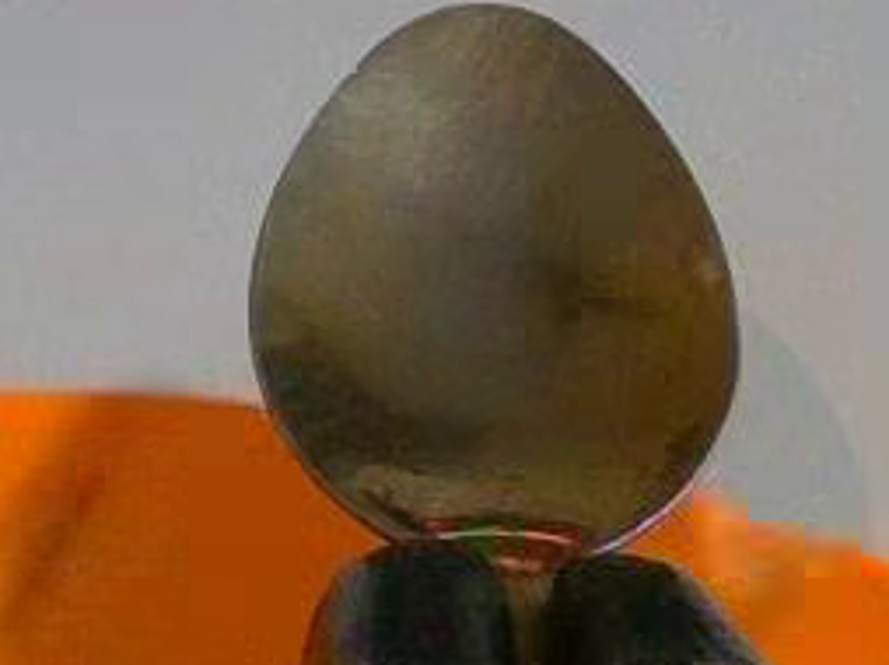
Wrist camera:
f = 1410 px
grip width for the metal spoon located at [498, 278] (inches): 1.8
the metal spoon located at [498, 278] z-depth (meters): 0.121
